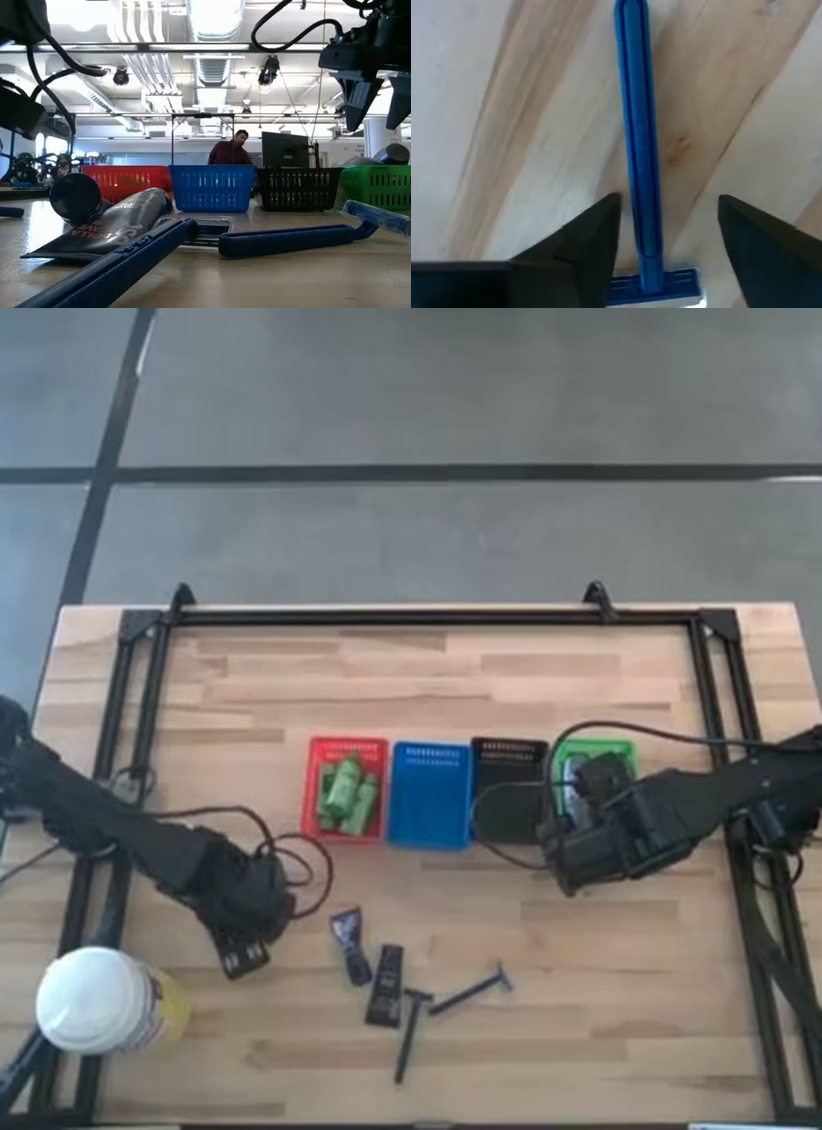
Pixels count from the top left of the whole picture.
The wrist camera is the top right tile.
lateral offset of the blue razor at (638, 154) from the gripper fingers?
Probably 0.012 m to the left.
